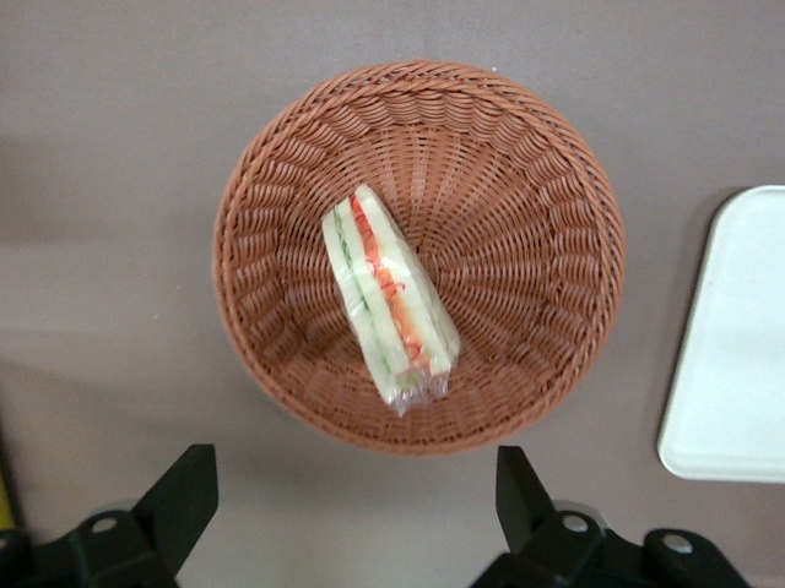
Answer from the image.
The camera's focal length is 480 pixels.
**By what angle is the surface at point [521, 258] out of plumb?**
87°

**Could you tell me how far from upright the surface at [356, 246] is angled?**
46°

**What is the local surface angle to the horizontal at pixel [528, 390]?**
60°

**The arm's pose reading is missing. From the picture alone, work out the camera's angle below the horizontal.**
71°

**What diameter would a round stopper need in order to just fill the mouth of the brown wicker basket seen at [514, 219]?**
273 millimeters

